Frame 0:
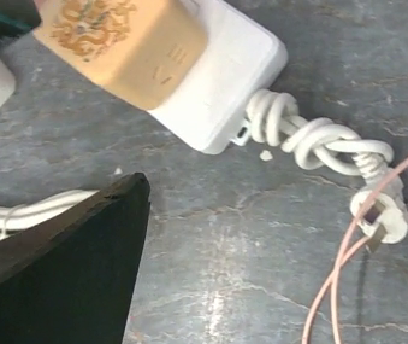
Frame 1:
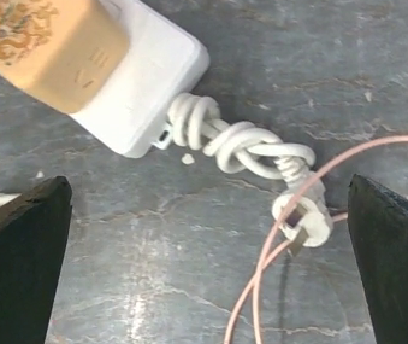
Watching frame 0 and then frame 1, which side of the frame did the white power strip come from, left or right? Right.
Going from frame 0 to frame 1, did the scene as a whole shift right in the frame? No.
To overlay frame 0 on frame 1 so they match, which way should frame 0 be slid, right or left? Left.
